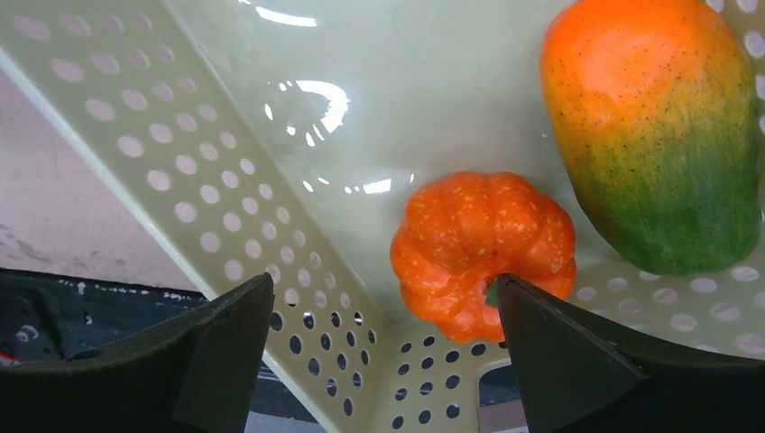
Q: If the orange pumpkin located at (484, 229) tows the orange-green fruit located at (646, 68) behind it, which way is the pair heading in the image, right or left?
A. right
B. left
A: B
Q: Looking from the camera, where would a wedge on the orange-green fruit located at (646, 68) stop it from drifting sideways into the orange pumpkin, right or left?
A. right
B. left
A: B
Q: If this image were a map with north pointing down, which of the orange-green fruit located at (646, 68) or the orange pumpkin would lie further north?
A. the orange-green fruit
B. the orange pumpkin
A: B
